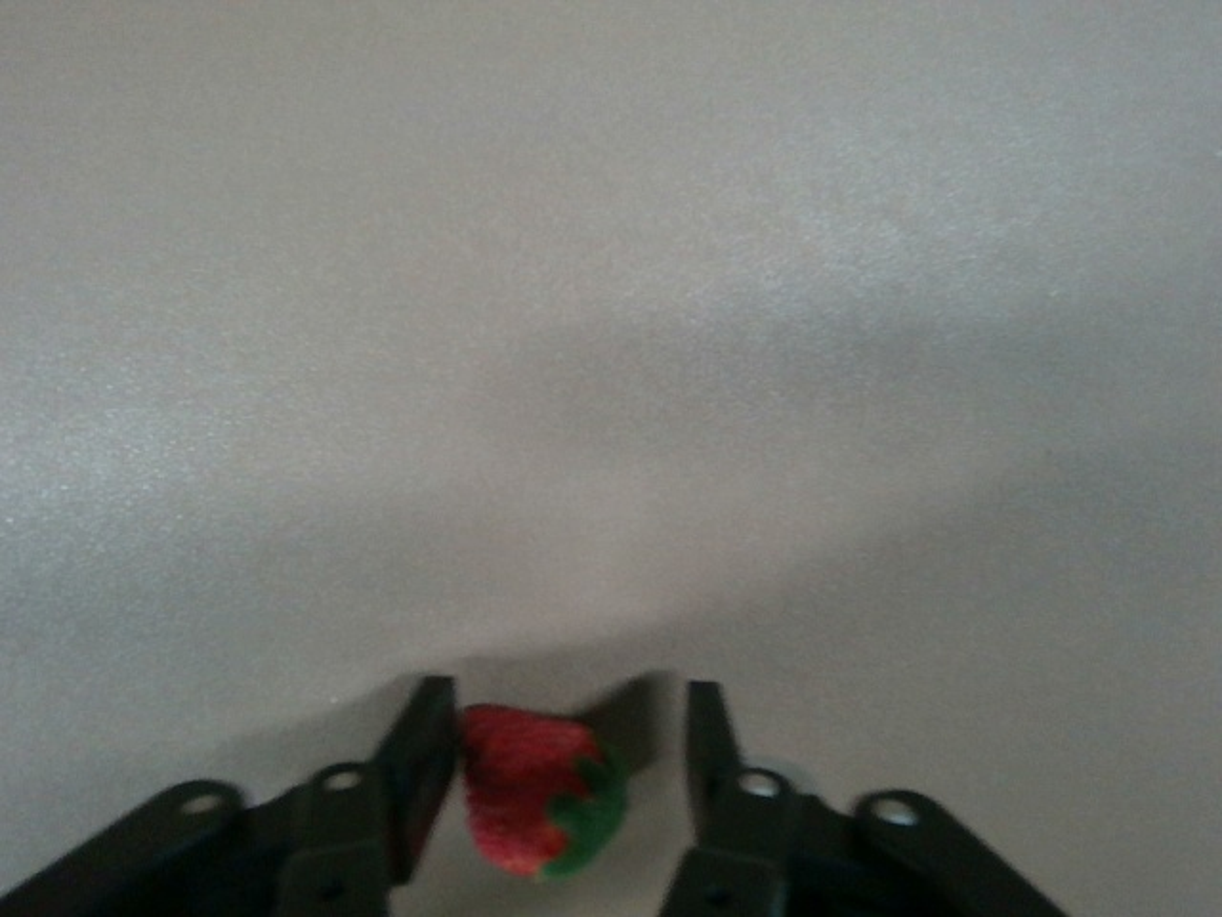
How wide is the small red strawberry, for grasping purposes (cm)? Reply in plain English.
Maybe 3.2 cm.
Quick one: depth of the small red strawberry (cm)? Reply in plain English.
That's 14.1 cm.
